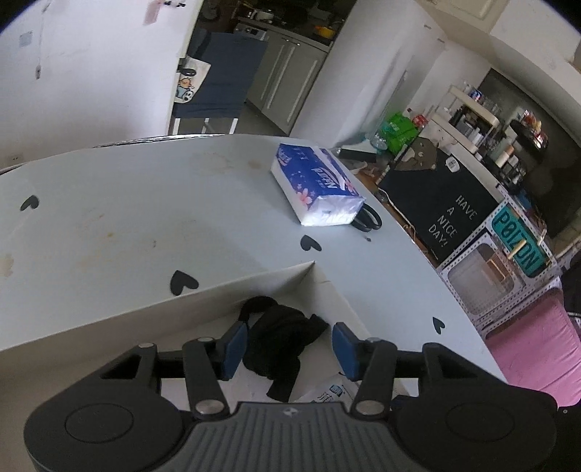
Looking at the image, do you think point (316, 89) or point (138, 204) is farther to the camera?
point (316, 89)

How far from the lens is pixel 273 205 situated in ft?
1.144

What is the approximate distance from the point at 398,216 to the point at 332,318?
145.4cm

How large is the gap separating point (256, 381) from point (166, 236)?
16.7 cm

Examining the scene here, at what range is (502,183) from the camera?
38.23 inches

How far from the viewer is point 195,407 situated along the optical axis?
60mm

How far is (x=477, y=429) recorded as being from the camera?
0.043 m

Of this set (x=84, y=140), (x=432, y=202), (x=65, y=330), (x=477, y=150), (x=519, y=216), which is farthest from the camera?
(x=432, y=202)

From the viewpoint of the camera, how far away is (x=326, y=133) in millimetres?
1683

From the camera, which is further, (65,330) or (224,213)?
(224,213)

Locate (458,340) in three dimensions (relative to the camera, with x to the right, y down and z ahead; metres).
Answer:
(0.247, 0.109, 0.331)

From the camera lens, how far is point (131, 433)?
0.045 m

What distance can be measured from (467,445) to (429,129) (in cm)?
160.3

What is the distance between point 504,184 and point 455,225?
0.360m

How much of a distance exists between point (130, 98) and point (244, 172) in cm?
93.9

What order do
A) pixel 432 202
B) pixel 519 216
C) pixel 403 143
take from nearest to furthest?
pixel 519 216
pixel 432 202
pixel 403 143

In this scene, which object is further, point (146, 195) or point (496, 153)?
point (496, 153)

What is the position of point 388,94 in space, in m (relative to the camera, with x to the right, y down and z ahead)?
(0.650, -1.128, 1.444)

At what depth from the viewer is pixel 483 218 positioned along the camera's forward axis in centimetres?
109.0

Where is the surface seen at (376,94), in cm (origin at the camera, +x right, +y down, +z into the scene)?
(55.5, -109.4, 142.4)

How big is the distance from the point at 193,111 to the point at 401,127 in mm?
1326

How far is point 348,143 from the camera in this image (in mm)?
1708

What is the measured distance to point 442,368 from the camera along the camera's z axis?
81mm
